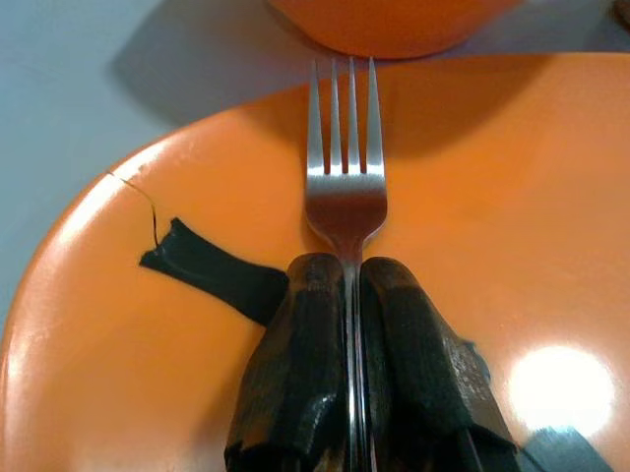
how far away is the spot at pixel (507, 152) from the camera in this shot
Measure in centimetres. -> approx. 12.7 centimetres
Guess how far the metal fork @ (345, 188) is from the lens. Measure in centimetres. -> approx. 12.1 centimetres
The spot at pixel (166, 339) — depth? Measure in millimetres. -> approx. 99 millimetres
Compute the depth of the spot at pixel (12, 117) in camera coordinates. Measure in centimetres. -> approx. 16.2 centimetres
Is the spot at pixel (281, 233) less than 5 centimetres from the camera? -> no
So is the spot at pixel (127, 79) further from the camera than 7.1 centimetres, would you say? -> yes
